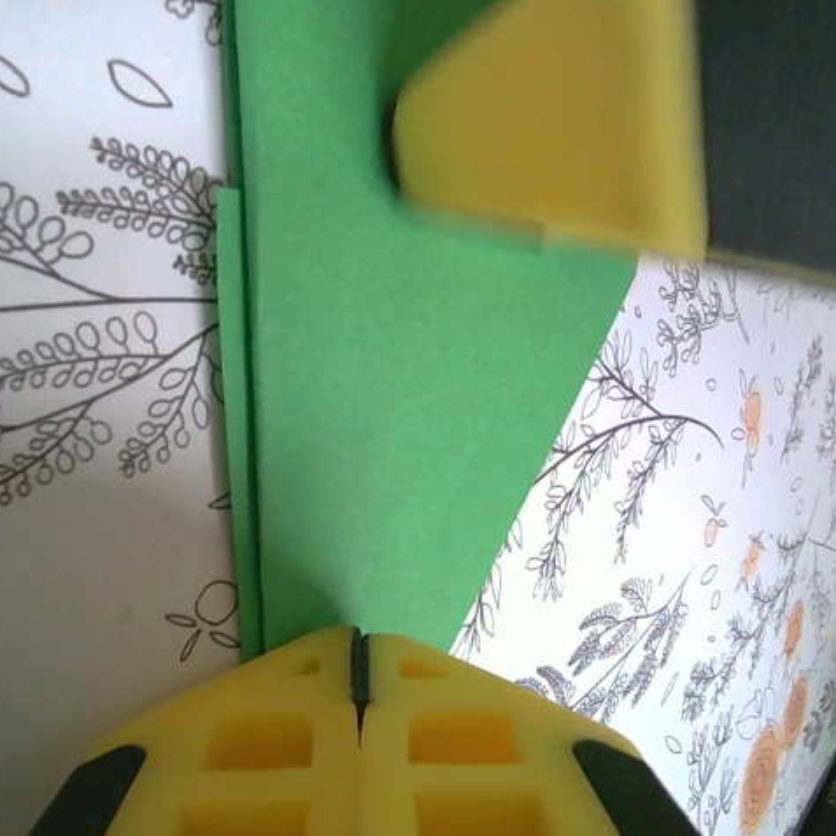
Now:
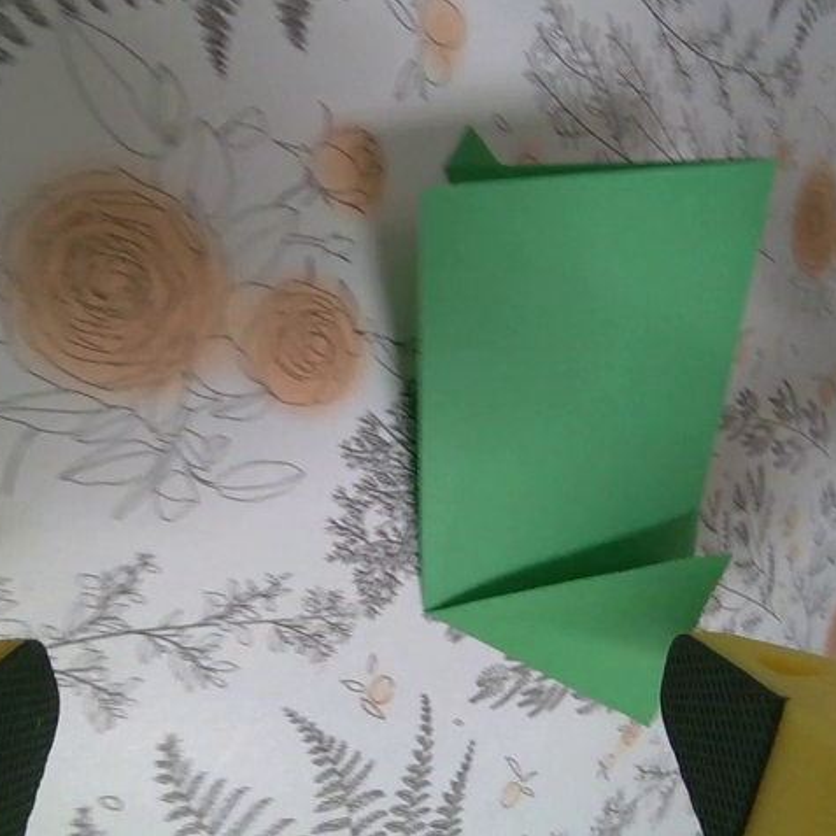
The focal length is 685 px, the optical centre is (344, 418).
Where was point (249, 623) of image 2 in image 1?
out of view
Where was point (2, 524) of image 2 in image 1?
out of view
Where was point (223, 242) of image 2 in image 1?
out of view
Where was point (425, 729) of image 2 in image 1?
out of view
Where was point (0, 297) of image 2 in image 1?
out of view
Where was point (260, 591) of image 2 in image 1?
out of view
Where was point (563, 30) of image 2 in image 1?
out of view
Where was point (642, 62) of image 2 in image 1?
out of view
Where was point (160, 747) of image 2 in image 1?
out of view
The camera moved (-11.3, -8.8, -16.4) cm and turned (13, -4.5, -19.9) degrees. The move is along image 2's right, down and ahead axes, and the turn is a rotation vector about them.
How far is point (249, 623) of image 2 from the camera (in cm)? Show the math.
In image 1: out of view, so can't triangulate
Estimated depth ≈ 14.8 cm
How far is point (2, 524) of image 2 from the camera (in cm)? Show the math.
In image 1: out of view, so can't triangulate
Estimated depth ≈ 11.7 cm
